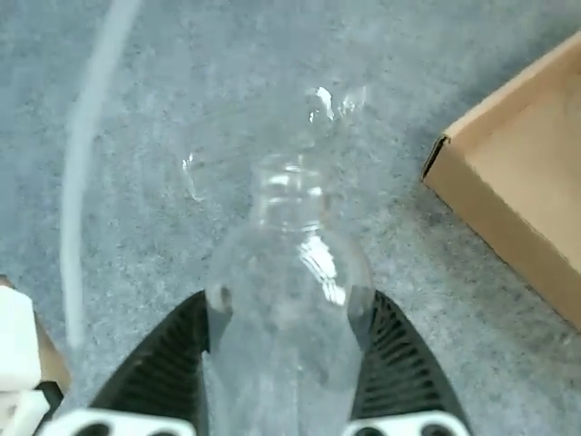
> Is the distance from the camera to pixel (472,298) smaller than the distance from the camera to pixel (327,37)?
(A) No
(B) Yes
B
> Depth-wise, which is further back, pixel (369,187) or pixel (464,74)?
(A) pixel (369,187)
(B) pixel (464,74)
B
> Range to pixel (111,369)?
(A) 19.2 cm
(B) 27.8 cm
A
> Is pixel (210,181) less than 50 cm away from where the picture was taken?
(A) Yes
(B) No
A
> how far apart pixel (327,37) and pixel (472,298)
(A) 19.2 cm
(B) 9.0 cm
A
